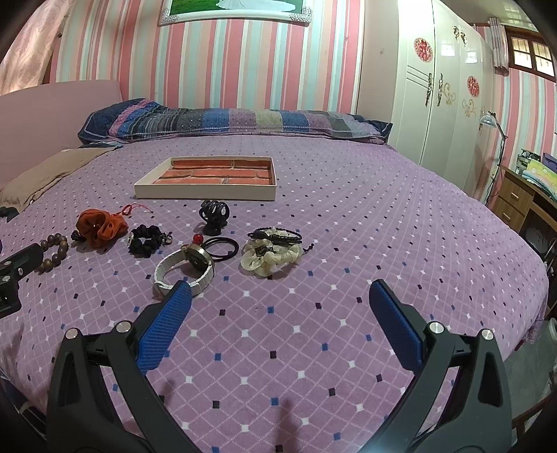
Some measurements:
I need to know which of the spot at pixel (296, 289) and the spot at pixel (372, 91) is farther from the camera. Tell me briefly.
The more distant is the spot at pixel (372, 91).

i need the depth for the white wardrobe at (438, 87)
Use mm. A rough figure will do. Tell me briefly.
1151 millimetres or so.

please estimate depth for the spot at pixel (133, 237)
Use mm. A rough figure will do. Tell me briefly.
The depth is 285 millimetres.

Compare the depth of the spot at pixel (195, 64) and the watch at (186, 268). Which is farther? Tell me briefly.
The spot at pixel (195, 64) is farther.

